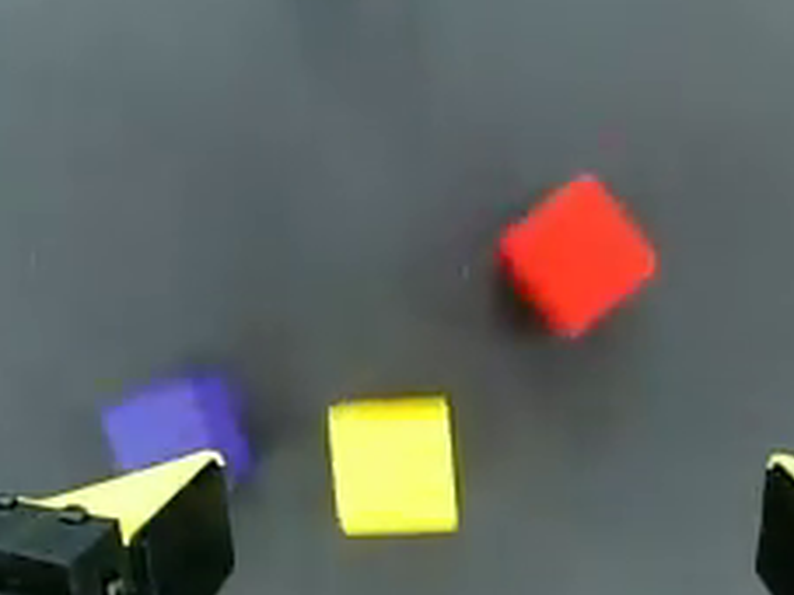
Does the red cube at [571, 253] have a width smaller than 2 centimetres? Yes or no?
No.

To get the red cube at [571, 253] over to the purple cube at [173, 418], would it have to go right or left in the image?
Left.

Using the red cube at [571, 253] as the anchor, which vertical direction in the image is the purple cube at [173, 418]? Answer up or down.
Down.

